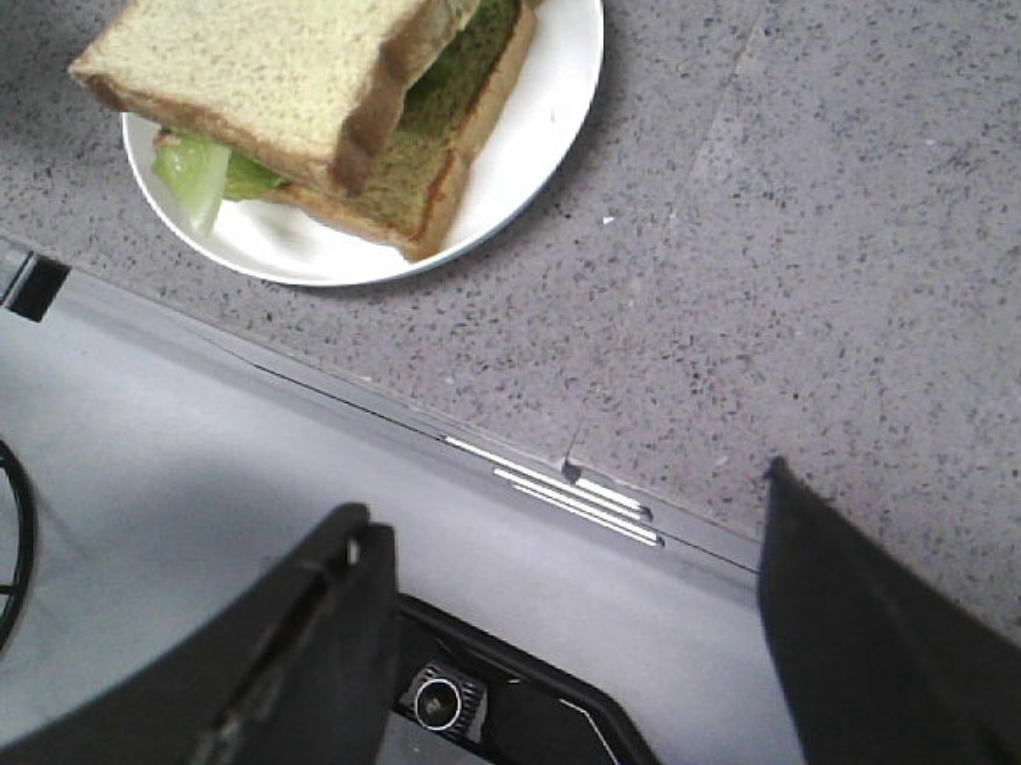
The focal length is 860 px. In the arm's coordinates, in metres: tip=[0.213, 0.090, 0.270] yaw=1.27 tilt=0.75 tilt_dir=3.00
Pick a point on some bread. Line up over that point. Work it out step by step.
Bread: pixel (278, 41)
Spot straight below the gripper: (701, 656)
Gap right in the picture ≈ -0.101 m
Gap up in the picture ≈ 0.170 m
Picture right, in the arm's axes = (cos(yaw), sin(yaw)) = (cos(1.27), sin(1.27)) = (0.296, 0.955)
Picture up, in the arm's axes = (-sin(yaw), cos(yaw)) = (-0.955, 0.296)
Move = gap right × picture right + gap up × picture up = -0.101 × (0.296, 0.955) + 0.170 × (-0.955, 0.296) = (-0.192, -0.046) m
New position = tip + move = (0.213, 0.090) + (-0.192, -0.046) = (0.021, 0.044) m
Length of the move = √((-0.192)² + (-0.046)²) = 0.197 m
Lined up before moving (within 0.02 m)? 0.197 ≥ 0.02, so no
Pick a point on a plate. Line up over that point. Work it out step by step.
Plate: pixel (264, 239)
Spot straight below the gripper: (701, 656)
Gap right in the picture ≈ -0.134 m
Gap up in the picture ≈ 0.136 m
Picture right, in the arm's axes = (cos(yaw), sin(yaw)) = (cos(1.27), sin(1.27)) = (0.296, 0.955)
Picture up, in the arm's axes = (-sin(yaw), cos(yaw)) = (-0.955, 0.296)
Move = gap right × picture right + gap up × picture up = -0.134 × (0.296, 0.955) + 0.136 × (-0.955, 0.296) = (-0.170, -0.088) m
New position = tip + move = (0.213, 0.090) + (-0.170, -0.088) = (0.043, 0.002) m
Length of the move = √((-0.170)² + (-0.088)²) = 0.191 m
Lined up before moving (within 0.02 m)? 0.191 ≥ 0.02, so no
